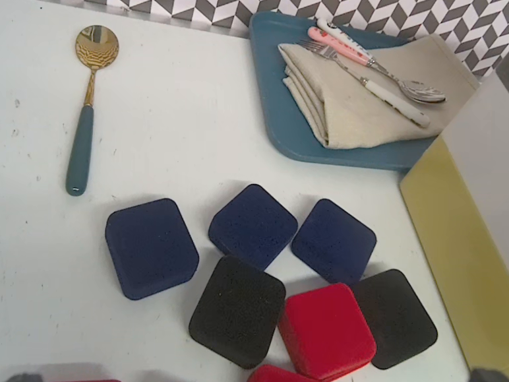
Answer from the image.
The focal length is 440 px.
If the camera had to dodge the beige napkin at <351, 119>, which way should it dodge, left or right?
Left
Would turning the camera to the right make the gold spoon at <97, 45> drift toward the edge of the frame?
Yes
